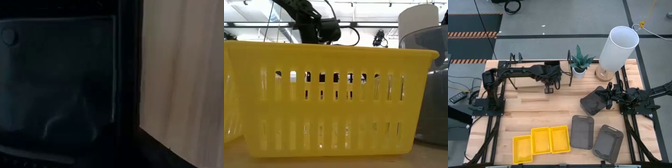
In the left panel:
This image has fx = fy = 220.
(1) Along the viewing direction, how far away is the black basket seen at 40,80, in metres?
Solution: 0.198
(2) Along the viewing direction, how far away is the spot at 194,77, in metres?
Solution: 0.171
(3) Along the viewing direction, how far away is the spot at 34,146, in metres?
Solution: 0.208
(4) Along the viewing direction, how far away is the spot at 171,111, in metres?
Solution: 0.177
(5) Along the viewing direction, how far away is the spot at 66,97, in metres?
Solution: 0.197
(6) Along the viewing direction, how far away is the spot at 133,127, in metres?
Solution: 0.088
